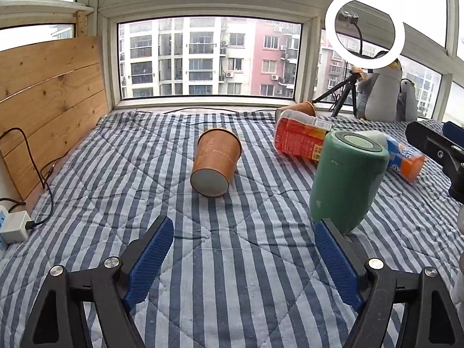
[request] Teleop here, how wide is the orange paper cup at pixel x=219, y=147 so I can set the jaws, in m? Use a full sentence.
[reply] From the image, the width of the orange paper cup at pixel x=219, y=147 is estimated at 0.058 m.
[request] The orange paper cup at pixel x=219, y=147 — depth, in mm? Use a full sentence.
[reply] Seen from the camera, the orange paper cup at pixel x=219, y=147 lies at a depth of 300 mm.
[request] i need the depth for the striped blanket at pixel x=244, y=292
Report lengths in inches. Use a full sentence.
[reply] The depth of the striped blanket at pixel x=244, y=292 is 7.0 in.
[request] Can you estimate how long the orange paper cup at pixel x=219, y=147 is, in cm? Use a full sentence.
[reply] In real life, the orange paper cup at pixel x=219, y=147 is about 10.5 cm long.
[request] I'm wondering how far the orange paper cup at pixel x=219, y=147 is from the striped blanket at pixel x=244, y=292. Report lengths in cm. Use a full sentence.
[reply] The actual distance between the striped blanket at pixel x=244, y=292 and the orange paper cup at pixel x=219, y=147 is close to 19.3 cm.
